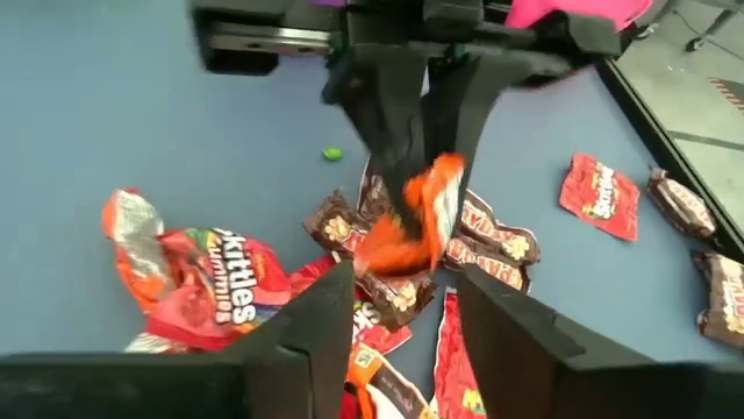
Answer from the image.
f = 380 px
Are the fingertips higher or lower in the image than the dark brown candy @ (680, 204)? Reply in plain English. The fingertips are lower in the image.
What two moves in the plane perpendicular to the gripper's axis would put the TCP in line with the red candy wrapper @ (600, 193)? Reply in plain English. The alignment correction needed for the red candy wrapper @ (600, 193) in the gripper's own frame is 199 mm right and 50 mm down.
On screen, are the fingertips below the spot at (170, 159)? Yes.
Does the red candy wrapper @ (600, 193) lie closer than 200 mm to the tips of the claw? no
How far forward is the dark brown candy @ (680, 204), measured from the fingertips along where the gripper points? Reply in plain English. Moving straight along its axis, the tool tip reaches the level of the dark brown candy @ (680, 204) after 239 mm.
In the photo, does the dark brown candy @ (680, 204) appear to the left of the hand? no
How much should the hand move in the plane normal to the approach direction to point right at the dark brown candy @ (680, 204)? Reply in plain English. Aligning the claw with the dark brown candy @ (680, 204) in the tool frame takes 280 mm right and 61 mm down.
